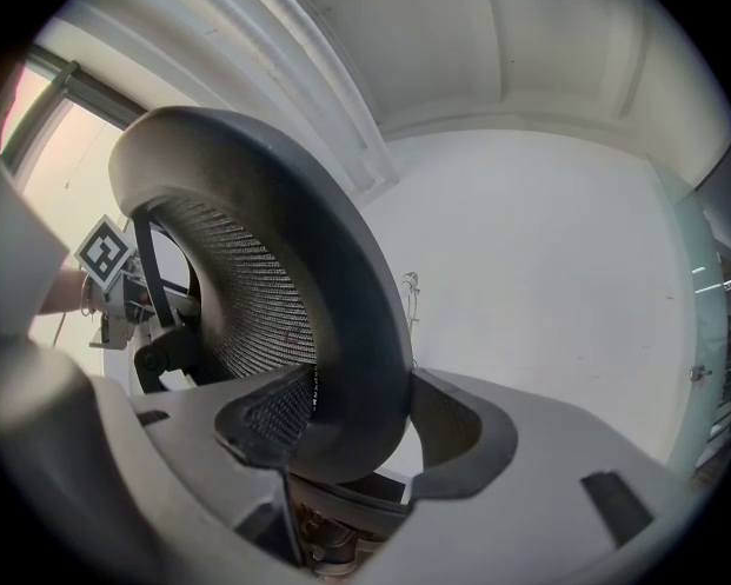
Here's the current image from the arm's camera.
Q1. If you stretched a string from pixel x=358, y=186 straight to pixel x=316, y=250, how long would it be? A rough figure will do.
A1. 135 cm

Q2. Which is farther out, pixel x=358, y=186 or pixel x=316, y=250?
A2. pixel x=358, y=186

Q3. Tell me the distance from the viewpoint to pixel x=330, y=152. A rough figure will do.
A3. 91 cm

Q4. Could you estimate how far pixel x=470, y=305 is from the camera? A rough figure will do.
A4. 74 cm

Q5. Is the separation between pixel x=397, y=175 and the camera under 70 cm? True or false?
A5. false

